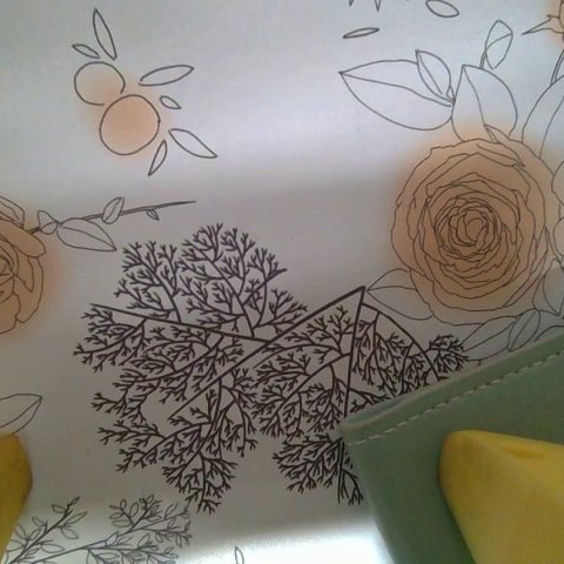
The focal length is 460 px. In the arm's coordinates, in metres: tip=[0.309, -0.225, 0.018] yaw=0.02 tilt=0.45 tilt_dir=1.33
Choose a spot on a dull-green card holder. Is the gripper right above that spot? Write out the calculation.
Dull-green card holder: pixel (548, 393)
Spot straight below the gripper: (246, 441)
Error right in the picture ≈ 0.058 m
Error up in the picture ≈ 0.012 m
Picture right, in the arm's axes = (cos(yaw), sin(yaw)) = (cos(0.02), sin(0.02)) = (1.000, 0.020)
Picture up, in the arm's axes = (-sin(yaw), cos(yaw)) = (-0.020, 1.000)
Move = error right * picture right + error up * picture up = 0.058 * (1.000, 0.020) + 0.012 * (-0.020, 1.000) = (0.058, 0.013) m
Goal = tip + move = (0.309, -0.225) + (0.058, 0.013) = (0.367, -0.212) m
Distance to move = sqrt(0.058^2 + 0.013^2) = 0.059 m
Lined up (within 0.02 m)? 0.059 >= 0.02, so no
